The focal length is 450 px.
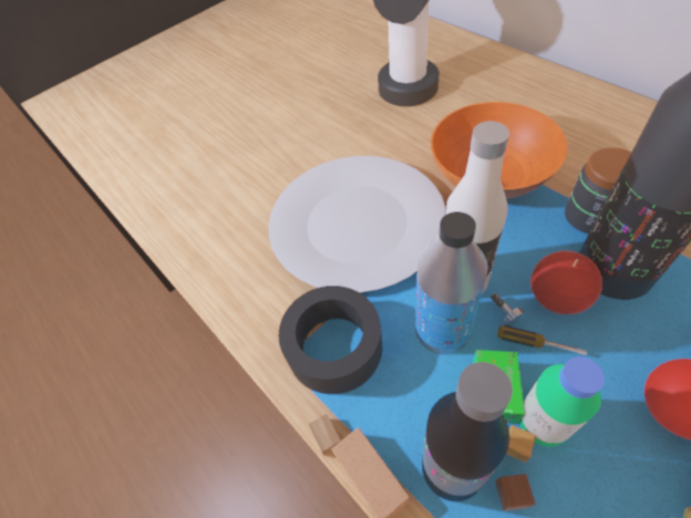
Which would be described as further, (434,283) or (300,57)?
(300,57)

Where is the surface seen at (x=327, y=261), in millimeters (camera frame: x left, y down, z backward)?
(25, 4, -602)

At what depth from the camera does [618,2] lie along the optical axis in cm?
69.7

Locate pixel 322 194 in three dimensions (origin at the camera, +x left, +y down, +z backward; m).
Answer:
(0.034, -0.098, -0.676)

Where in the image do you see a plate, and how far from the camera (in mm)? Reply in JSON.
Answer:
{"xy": [356, 223], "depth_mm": 639}

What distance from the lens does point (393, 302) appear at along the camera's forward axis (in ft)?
1.842

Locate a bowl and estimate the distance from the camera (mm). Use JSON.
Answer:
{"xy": [524, 148], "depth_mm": 669}

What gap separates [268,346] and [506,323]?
28.3 centimetres

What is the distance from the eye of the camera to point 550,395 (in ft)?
1.247

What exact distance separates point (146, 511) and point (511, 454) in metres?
1.076

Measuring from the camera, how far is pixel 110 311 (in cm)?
152.3

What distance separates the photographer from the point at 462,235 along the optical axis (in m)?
0.370

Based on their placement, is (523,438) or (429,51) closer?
(523,438)

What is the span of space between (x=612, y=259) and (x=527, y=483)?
0.252 metres

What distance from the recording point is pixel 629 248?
18.29 inches

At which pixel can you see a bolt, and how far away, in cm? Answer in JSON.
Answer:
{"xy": [505, 308], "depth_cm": 52.2}

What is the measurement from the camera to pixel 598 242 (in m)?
0.499

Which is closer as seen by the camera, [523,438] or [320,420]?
[523,438]

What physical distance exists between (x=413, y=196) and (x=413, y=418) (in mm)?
312

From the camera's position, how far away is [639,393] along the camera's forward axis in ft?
1.531
